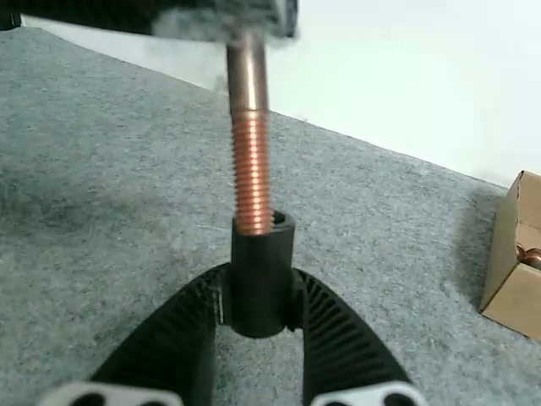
Figure out the length of the copper bolt at 247,69. (Unit: cm)
Answer:
4.7 centimeters
Now determine: the cardboard box or the copper bolt at 247,69, which is farther from the camera?
Answer:
the cardboard box
